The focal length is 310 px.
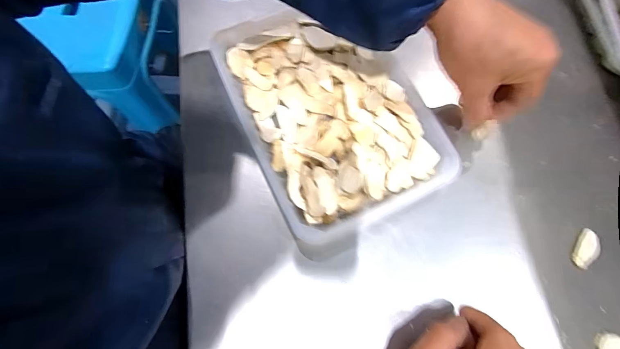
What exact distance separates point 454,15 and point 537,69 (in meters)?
0.07

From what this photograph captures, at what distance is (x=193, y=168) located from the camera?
0.30 meters

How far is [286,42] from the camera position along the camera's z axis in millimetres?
331

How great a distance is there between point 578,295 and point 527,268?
4.4 centimetres

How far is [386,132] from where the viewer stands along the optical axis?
0.30 metres

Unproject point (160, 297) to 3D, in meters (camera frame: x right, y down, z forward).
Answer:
(-0.106, 0.087, 0.220)

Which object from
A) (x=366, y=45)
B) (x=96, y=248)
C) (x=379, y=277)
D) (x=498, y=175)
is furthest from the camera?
(x=498, y=175)

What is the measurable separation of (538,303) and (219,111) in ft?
1.12

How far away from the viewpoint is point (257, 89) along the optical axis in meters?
0.31

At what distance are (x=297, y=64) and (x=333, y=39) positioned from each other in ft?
0.15

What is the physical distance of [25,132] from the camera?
16.2cm

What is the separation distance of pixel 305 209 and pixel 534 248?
21.1cm

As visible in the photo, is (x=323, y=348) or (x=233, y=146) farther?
(x=233, y=146)

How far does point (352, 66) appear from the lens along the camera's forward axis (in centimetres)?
31.8

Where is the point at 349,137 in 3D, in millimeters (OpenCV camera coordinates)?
(38, -35, 301)

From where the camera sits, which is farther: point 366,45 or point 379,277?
point 379,277

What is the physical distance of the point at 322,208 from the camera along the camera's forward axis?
0.27 meters

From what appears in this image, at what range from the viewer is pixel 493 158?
0.31 metres

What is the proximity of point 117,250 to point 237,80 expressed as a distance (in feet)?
0.64

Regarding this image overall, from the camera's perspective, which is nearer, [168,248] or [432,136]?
[168,248]

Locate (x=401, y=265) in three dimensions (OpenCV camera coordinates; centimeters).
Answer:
(8.1, 8.0, 27.3)

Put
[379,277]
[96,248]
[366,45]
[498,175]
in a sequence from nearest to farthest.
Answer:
[96,248] → [366,45] → [379,277] → [498,175]

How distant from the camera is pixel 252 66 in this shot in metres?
0.32
